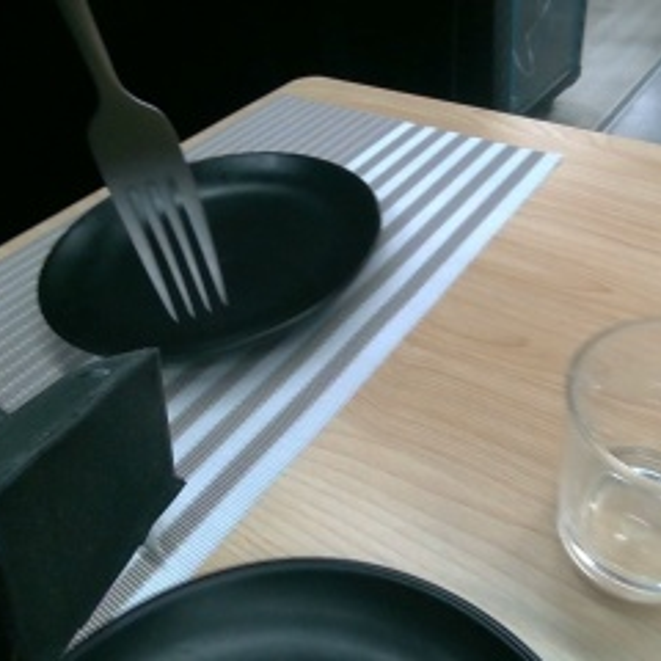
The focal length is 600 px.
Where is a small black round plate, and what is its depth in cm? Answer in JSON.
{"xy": [293, 210], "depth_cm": 42.3}
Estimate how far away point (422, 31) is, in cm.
138.4
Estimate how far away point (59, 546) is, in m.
0.06
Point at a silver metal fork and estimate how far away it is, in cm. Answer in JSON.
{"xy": [136, 144], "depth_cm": 16.4}
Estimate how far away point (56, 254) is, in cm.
37.6
